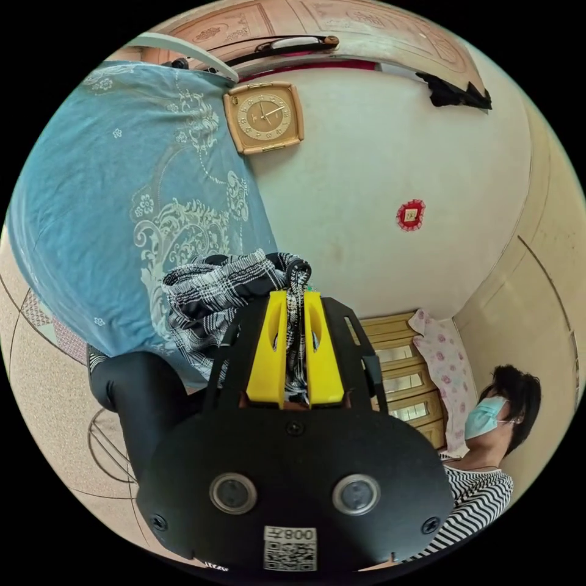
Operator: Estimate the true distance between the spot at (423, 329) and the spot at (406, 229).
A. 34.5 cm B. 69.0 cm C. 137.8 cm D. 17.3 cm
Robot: C.
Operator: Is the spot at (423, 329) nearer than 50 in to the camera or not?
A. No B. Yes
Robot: A.
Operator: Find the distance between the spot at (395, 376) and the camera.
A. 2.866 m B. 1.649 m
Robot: B.
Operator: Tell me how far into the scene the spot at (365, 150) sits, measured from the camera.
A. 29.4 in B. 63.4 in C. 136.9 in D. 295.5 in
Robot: A.
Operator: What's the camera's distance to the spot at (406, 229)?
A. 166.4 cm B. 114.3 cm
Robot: B.
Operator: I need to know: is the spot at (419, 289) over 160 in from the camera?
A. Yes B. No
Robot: B.
